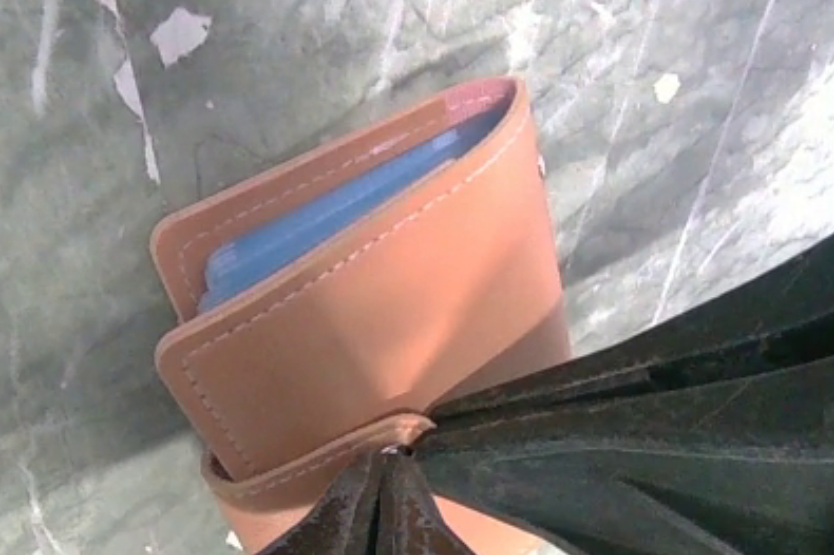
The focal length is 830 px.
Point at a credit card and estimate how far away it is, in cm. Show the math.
Pixel: (311, 222)
Edges: (205, 285), (502, 106)
Span in the image = sqrt((502 - 205)**2 + (285 - 106)**2) = 347 px
True span ~ 6.0 cm
Distance from the camera = focal length * true span / span in the image = 830 * 6.0 / 347 = 14.4 cm
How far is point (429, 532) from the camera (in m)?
0.102
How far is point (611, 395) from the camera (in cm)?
13.6
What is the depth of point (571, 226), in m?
0.187
